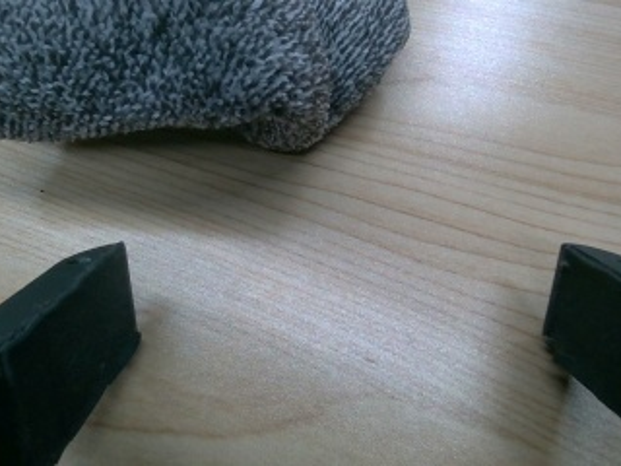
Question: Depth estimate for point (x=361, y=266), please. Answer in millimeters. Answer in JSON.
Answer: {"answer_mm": 104}

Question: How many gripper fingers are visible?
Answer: Two gripper fingers are visible.

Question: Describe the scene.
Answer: A fuzzy dark grey fabric item lies on a light wooden surface with visible grain, at the top left of the view. Two black gripper fingers reach in from the lower left and right edges. The wood between them is bare.

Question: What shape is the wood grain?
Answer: The grain forms long, gently curving lines.

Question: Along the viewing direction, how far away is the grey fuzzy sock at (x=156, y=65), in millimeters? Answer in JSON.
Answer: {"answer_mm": 81}

